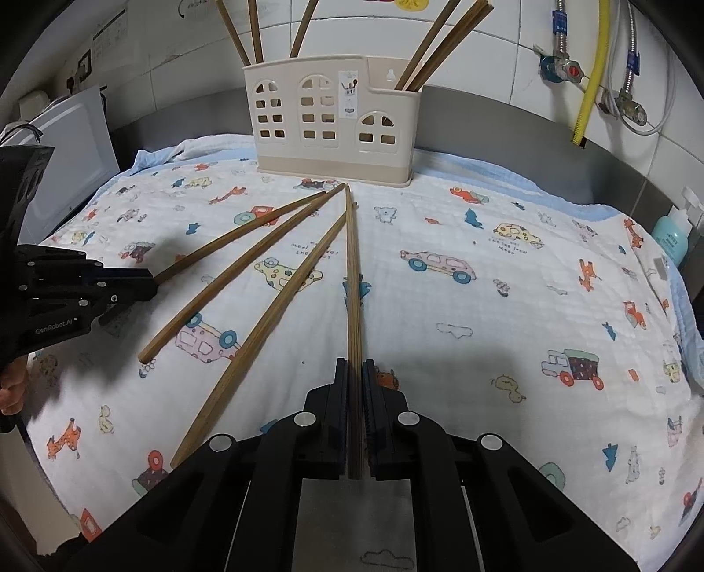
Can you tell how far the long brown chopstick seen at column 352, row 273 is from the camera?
17.3 centimetres
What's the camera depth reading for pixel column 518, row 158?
30.4 centimetres
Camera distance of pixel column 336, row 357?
13.8 centimetres
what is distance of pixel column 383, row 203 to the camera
24.3 centimetres
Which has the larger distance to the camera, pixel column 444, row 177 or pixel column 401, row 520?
pixel column 444, row 177
